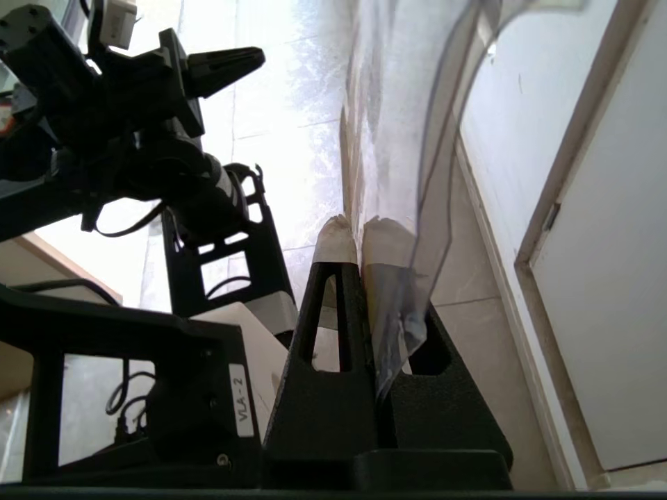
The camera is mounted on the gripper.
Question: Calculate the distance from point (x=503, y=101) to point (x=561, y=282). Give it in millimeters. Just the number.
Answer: 450

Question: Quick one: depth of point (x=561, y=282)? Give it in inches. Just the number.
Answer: 40.9

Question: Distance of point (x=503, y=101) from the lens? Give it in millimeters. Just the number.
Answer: 1103

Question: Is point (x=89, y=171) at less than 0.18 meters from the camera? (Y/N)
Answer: N.

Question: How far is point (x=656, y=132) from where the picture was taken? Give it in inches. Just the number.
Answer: 24.3

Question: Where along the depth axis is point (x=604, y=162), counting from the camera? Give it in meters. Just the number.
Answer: 0.758

